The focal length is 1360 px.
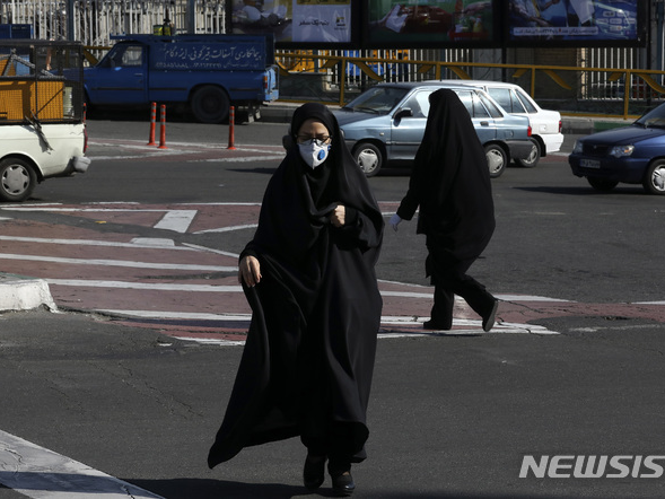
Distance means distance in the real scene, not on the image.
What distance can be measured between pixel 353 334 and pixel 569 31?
101ft

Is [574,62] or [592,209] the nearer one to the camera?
[592,209]

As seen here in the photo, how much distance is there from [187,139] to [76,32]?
1254cm

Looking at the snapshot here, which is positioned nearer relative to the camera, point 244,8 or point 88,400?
point 88,400

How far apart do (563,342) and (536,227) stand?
7044 millimetres

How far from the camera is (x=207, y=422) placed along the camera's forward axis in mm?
7002

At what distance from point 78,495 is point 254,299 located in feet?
3.55

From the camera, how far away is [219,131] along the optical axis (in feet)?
101

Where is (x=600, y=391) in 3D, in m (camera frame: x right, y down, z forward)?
(1.54, 0.81, 7.83)

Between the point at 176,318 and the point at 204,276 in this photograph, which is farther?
the point at 204,276

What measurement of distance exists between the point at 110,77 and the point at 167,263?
1992 centimetres

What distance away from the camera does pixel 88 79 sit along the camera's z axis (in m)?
32.3

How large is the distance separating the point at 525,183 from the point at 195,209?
647 cm

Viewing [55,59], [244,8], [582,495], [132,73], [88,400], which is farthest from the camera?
[244,8]

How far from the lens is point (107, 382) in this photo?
792 centimetres

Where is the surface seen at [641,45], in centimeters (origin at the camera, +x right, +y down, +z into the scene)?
(793, -522, 3497)

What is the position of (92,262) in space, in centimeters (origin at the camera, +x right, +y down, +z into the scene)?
(-232, 13, 1312)

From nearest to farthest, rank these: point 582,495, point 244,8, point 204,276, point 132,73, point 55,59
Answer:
point 582,495 → point 204,276 → point 55,59 → point 132,73 → point 244,8

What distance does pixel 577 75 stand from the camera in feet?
112

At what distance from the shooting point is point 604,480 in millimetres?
5950

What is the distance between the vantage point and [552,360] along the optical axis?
28.8ft

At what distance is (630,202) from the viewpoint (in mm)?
19500

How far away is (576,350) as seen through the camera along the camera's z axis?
30.1ft
